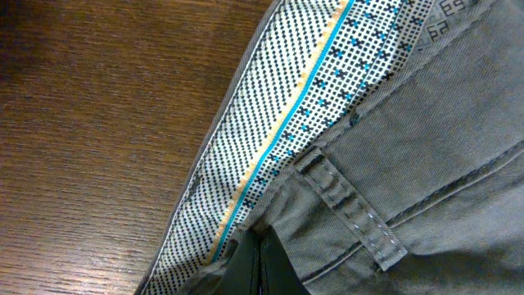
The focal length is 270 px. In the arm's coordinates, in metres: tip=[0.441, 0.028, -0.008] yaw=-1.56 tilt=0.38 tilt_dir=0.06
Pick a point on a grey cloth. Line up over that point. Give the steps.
Grey cloth: at (424, 151)
Going straight down, the gripper lands at: (260, 237)
Gap right in the picture ≈ 0.058 m
Gap up in the picture ≈ 0.033 m
Picture right, in the arm's axes = (cos(yaw), sin(yaw)) = (cos(-1.56), sin(-1.56)) = (0.011, -1.000)
Picture up, in the arm's axes = (-sin(yaw), cos(yaw)) = (1.000, 0.011)
Move = gap right * picture right + gap up * picture up = 0.058 * (0.011, -1.000) + 0.033 * (1.000, 0.011) = (0.034, -0.058) m
New position = tip + move = (0.441, 0.028) + (0.034, -0.058) = (0.475, -0.030) m
Length of the move = sqrt(0.034^2 + (-0.058)^2) = 0.067 m
Already lined up (within 0.02 m)? 0.067 >= 0.02, so no
